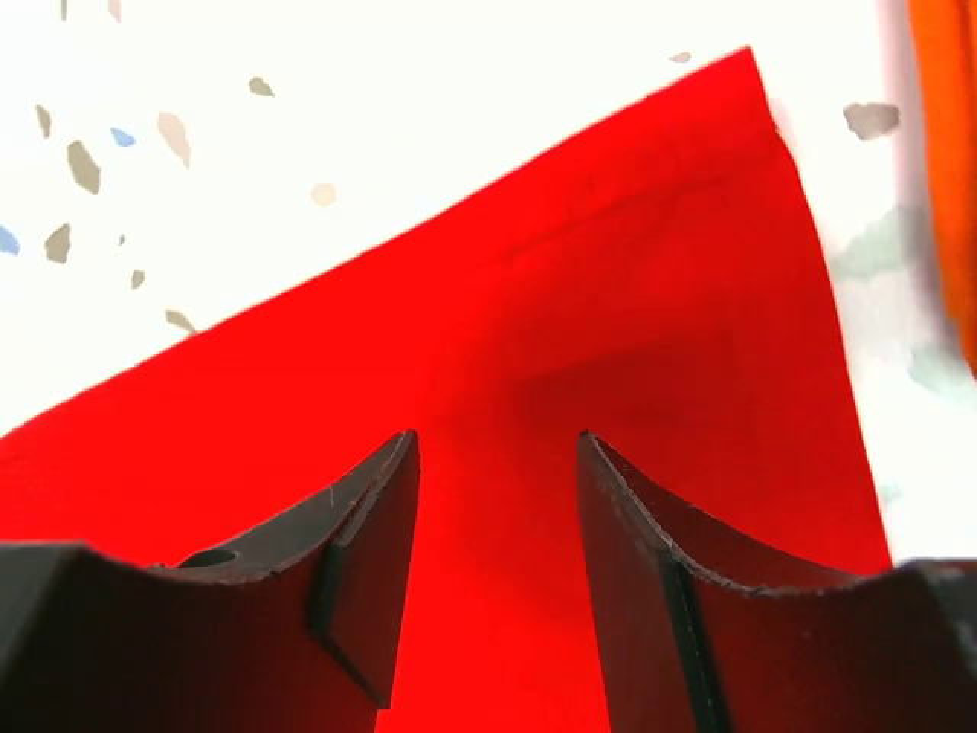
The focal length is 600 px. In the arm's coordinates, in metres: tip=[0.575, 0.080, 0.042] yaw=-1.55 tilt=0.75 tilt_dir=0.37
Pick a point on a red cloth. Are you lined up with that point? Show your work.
Red cloth: at (629, 290)
Where the gripper would land, going straight down: (520, 425)
Gap right in the picture ≈ 0.030 m
Gap up in the picture ≈ 0.037 m
Picture right, in the arm's axes = (cos(yaw), sin(yaw)) = (cos(-1.55), sin(-1.55)) = (0.021, -1.000)
Picture up, in the arm's axes = (-sin(yaw), cos(yaw)) = (1.000, 0.021)
Move = gap right × picture right + gap up × picture up = 0.030 × (0.021, -1.000) + 0.037 × (1.000, 0.021) = (0.038, -0.029) m
New position = tip + move = (0.575, 0.080) + (0.038, -0.029) = (0.613, 0.051) m
Distance to move = √(0.038² + (-0.029)²) = 0.048 m
Lined up (within 0.02 m)? 0.048 ≥ 0.02, so no
